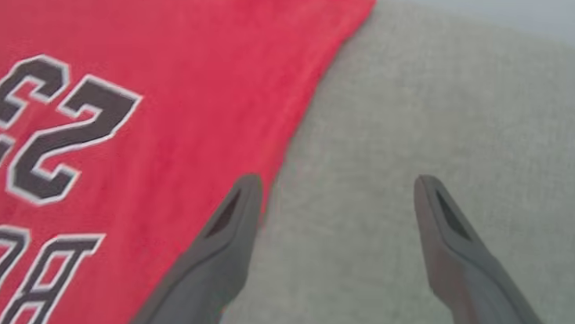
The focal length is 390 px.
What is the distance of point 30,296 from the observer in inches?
8.97

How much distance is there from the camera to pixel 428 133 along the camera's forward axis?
0.249 meters

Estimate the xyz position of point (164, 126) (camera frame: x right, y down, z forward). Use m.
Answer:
(-0.078, -0.023, 0.255)

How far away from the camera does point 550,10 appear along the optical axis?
1.311ft

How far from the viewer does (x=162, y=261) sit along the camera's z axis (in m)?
0.226

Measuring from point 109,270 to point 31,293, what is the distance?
41mm

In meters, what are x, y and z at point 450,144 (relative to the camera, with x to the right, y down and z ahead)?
(0.106, -0.011, 0.245)

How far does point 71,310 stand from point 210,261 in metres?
0.182

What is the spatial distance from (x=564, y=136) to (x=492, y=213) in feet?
0.273

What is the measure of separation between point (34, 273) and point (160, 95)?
122 millimetres

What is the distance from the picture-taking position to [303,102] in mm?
258

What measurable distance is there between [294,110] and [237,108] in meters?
0.038

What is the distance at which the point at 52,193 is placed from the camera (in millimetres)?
245

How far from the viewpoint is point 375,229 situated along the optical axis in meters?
0.228

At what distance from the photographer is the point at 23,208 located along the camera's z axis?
24.4cm

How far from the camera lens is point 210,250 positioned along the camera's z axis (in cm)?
8.4

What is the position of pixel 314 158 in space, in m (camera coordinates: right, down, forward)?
(0.017, -0.002, 0.245)

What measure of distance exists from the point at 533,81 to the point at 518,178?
0.082 m
